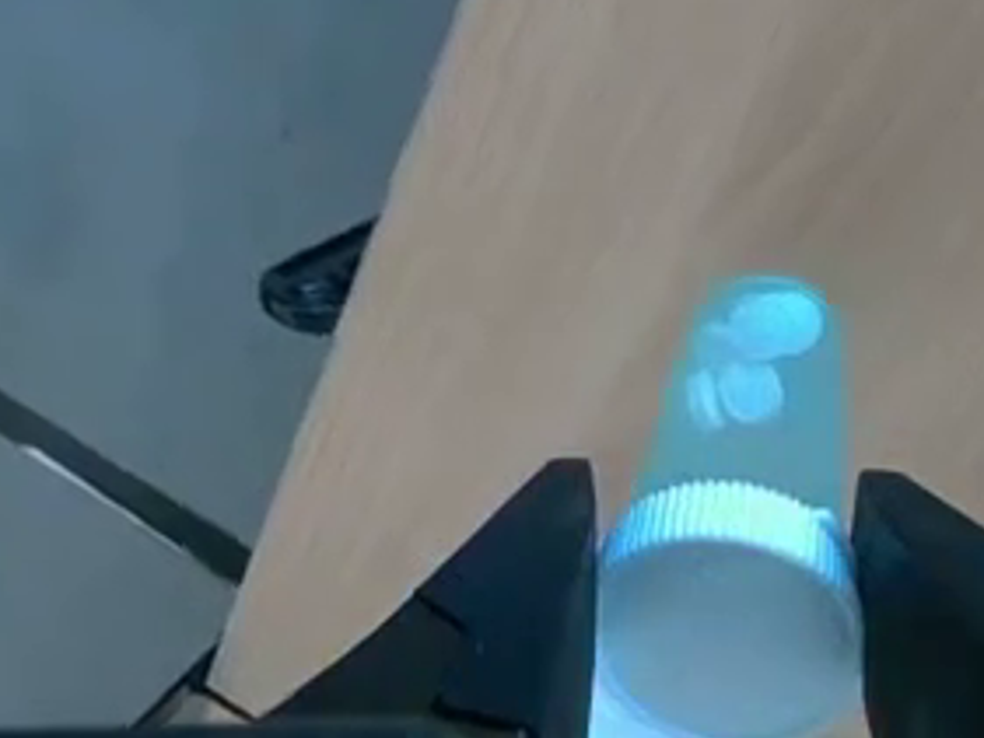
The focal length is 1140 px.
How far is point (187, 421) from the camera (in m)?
1.513
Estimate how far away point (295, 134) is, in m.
1.310
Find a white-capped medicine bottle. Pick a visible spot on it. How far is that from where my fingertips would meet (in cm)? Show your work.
Where the fingertips would meet: at (745, 527), depth ≈ 11.0 cm
White-capped medicine bottle: at (733, 568), depth ≈ 9.2 cm
Ahead = object depth - fingertip depth = 9.2 - 11.0 = -1.8 cm
Right of the fingertips ≈ -0.3 cm
Down from the fingertips ≈ 0.0 cm
Distance = sqrt(ahead^2 + right^2 + down^2) = sqrt((-1.8)^2 + (-0.3)^2 + 0.0^2) = 1.8 cm
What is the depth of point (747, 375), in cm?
13.7
